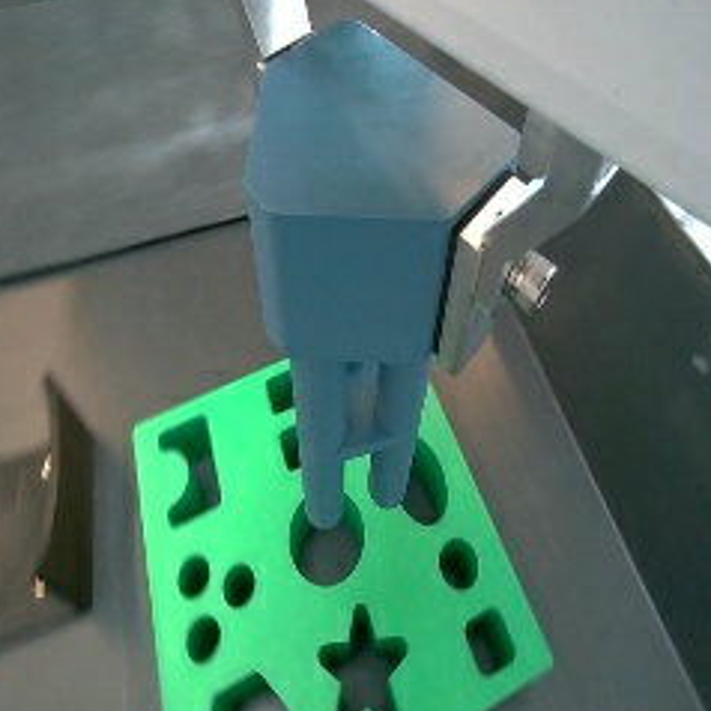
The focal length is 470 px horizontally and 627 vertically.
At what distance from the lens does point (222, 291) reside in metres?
0.49

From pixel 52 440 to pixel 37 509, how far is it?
0.211 feet

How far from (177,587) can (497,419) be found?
0.28 m

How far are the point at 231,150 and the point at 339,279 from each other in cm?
44.6

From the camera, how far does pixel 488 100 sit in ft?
1.60

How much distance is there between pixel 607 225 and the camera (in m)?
0.37

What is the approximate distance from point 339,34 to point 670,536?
34.6cm

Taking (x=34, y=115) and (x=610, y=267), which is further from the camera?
(x=34, y=115)

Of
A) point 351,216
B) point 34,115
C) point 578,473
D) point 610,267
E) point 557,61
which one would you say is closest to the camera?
point 557,61

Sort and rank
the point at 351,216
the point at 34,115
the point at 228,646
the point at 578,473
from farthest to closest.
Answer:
the point at 34,115, the point at 578,473, the point at 228,646, the point at 351,216

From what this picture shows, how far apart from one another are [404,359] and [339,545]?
0.820ft

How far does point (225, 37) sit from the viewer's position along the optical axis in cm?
50.5

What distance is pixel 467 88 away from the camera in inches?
20.48

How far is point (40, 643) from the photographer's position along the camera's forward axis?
34.2 centimetres

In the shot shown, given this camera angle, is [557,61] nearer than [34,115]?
Yes

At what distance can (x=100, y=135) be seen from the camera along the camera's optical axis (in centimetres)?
49.1

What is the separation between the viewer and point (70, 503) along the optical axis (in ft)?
1.15

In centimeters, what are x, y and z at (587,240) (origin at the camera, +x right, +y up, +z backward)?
(19.2, 7.2, -38.5)

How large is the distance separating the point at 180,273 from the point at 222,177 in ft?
0.31

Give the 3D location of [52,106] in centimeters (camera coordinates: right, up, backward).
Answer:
(-31.9, 19.7, -48.1)

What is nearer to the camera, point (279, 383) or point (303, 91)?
point (303, 91)

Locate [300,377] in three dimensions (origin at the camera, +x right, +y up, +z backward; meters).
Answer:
(-0.019, -0.006, -0.157)

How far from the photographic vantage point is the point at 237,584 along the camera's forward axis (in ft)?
1.09
